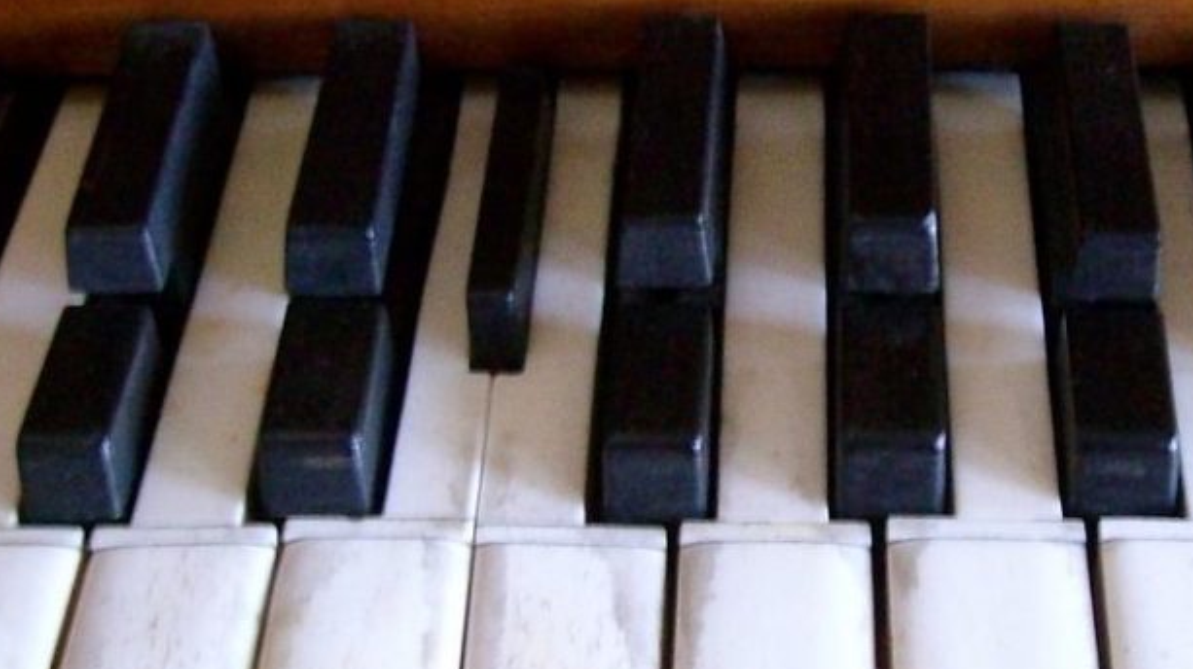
Distance (the black key at [357, 349], the white key at [557, 561]):
3.7 centimetres
the black key at [357, 349] depth from viewpoint:
38.5 centimetres
